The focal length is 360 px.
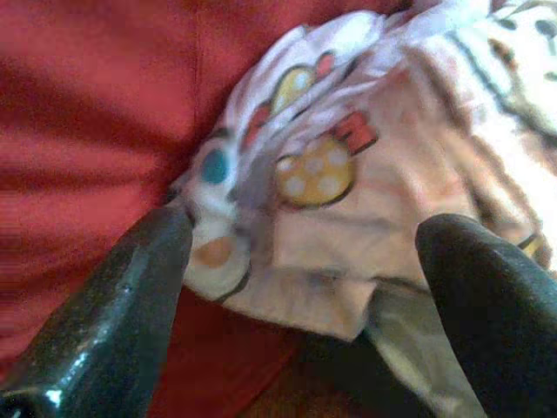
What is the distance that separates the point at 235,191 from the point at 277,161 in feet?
0.13

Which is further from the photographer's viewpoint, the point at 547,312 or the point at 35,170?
the point at 35,170

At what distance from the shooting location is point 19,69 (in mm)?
139

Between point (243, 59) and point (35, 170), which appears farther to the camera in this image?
point (243, 59)

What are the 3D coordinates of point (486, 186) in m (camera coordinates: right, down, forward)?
(0.133, -0.015, 0.218)

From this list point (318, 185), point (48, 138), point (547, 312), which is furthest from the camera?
point (318, 185)

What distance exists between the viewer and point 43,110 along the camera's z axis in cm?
15.8

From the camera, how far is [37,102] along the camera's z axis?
0.15 metres

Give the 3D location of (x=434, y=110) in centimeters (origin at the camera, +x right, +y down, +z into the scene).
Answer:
(10.6, -6.7, 23.1)

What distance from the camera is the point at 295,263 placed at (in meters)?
0.26

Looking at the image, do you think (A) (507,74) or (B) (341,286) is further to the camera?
(B) (341,286)

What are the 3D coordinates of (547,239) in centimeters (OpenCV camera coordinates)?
(16.9, 1.8, 21.3)

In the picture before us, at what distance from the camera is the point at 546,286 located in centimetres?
6.3

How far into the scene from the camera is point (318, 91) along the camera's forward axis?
1.006ft

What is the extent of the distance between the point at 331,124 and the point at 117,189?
0.16 m

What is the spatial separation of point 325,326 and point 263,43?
0.26 metres

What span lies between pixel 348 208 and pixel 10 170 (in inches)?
7.64

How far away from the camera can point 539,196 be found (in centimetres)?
21.1

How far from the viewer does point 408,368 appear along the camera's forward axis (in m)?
0.34

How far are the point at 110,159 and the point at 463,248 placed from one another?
20.3 centimetres

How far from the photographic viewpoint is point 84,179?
20.4 centimetres

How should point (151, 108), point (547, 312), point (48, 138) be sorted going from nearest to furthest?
point (547, 312) → point (48, 138) → point (151, 108)

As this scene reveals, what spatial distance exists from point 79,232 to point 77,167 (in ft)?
0.14
